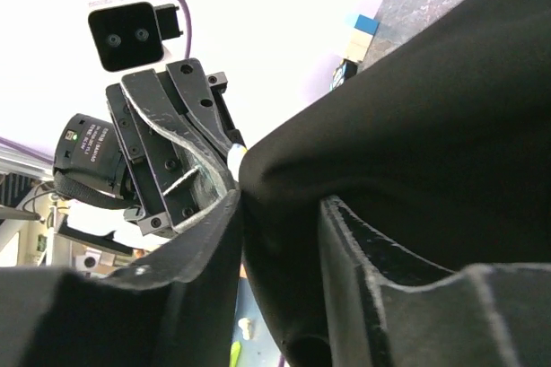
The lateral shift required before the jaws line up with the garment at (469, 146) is 0.066 metres to the right.
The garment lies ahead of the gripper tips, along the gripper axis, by 0.005 metres.
